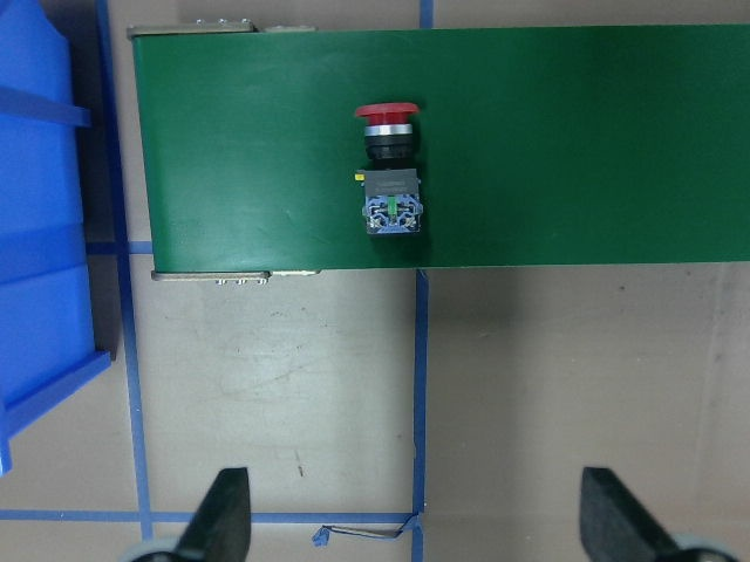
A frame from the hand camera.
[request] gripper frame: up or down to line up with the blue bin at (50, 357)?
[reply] down
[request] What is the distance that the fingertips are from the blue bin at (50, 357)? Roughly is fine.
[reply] roughly 33 centimetres
